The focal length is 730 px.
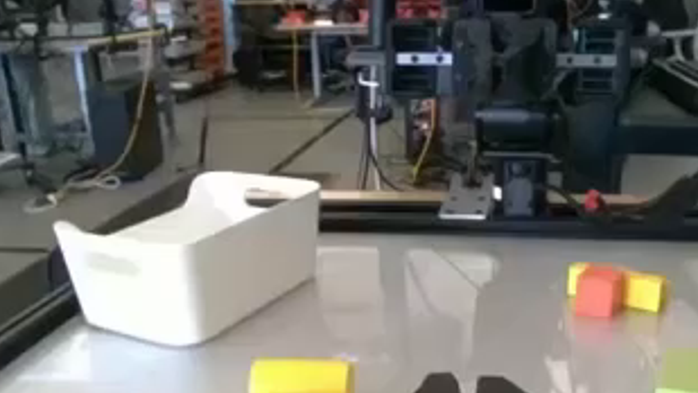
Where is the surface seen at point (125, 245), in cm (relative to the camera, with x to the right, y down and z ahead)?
(-16.3, 3.7, 54.7)

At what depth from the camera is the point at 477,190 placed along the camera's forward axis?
79.3 centimetres

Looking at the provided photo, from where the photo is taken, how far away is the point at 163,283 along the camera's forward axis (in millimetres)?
541

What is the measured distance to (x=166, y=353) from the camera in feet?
1.803

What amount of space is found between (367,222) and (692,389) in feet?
1.367

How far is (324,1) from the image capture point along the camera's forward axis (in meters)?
4.702

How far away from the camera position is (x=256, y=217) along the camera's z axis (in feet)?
1.897

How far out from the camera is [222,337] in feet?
1.858

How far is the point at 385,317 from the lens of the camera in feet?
1.928

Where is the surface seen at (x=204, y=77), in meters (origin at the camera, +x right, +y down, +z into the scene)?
(-0.909, -0.740, 4.853)

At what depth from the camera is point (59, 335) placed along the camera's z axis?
0.590 metres

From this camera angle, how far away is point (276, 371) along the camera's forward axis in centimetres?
45.6

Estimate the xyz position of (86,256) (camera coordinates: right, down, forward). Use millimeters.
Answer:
(-200, 47, 575)
